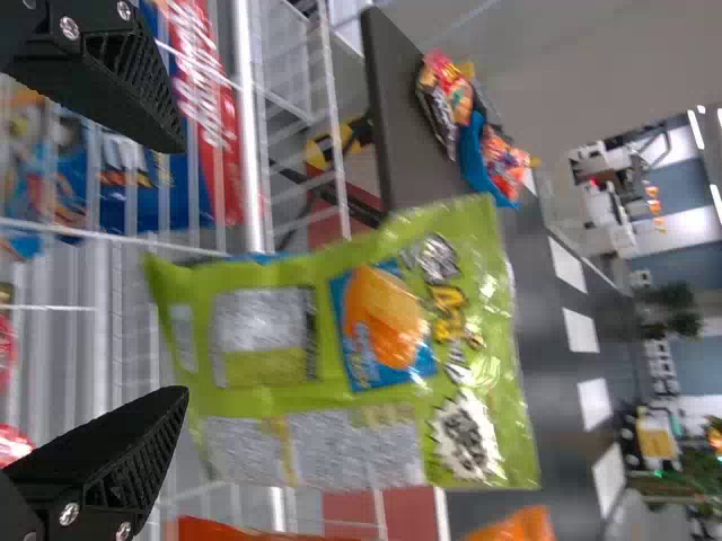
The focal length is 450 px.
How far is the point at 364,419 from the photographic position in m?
0.240

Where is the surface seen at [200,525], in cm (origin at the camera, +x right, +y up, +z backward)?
(-10.3, -16.2, -27.5)

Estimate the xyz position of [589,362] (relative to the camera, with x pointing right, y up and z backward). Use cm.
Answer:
(283.5, -120.5, -561.1)

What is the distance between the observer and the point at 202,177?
371 mm

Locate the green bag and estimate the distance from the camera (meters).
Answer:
[339, 372], 0.241 meters

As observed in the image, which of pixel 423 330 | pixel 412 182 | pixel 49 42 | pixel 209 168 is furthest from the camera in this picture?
pixel 412 182

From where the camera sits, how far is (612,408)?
6.035 metres

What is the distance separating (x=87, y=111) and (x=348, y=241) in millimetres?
152

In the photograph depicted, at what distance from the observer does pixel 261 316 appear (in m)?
0.253

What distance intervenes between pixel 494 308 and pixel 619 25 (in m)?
1.446

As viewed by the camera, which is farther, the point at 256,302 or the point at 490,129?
the point at 490,129

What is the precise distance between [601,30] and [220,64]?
1.338 m

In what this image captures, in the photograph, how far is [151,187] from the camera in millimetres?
353

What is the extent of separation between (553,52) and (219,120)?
133.9 cm

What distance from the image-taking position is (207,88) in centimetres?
38.4

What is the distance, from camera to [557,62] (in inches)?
55.83

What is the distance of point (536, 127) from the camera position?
172.6 cm

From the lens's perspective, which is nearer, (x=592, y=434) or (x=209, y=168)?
(x=209, y=168)
